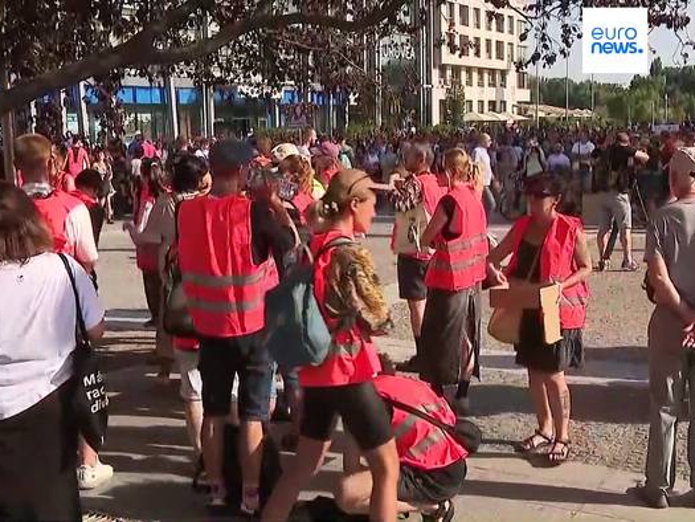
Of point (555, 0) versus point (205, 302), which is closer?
point (205, 302)

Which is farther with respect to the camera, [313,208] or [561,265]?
[561,265]

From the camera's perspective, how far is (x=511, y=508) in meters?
4.89

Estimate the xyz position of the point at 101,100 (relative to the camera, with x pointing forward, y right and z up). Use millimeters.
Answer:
(10696, -2676, 1751)

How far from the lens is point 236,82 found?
1005cm

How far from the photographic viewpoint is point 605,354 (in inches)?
317

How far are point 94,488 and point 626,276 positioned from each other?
822 centimetres

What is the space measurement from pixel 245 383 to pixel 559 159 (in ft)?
50.1

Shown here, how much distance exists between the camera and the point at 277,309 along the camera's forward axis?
3.97m

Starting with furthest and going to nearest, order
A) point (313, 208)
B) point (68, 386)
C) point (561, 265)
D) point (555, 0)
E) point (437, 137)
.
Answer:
point (437, 137) > point (555, 0) > point (561, 265) > point (313, 208) > point (68, 386)

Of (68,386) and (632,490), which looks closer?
(68,386)

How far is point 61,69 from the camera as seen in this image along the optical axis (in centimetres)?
570

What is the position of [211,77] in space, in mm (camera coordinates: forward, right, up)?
(9744, -1357, 1827)

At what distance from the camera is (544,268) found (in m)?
5.50

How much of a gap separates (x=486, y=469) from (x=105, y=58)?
10.5 ft

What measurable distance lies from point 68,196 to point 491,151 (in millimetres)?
17819

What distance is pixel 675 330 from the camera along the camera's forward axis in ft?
15.3

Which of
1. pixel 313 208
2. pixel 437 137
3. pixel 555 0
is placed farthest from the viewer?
pixel 437 137

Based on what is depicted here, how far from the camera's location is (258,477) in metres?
4.77

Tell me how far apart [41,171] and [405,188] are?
2.52 meters

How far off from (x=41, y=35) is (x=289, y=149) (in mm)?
2137

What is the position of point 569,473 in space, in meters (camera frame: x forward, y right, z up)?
(5.36, 1.24, -1.18)

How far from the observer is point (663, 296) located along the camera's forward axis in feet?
15.2
